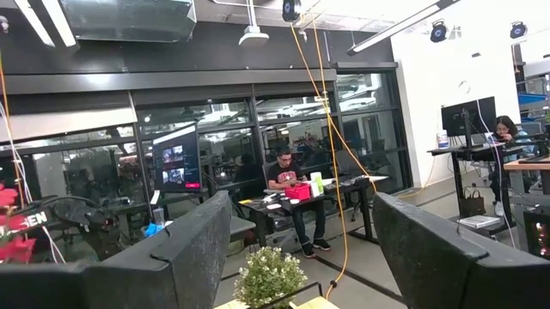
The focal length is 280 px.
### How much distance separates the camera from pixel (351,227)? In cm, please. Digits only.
378

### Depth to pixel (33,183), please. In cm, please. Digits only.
304

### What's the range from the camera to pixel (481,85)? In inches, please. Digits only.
196

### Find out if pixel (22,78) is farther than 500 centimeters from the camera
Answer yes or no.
No.

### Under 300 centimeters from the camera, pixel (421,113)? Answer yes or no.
No.

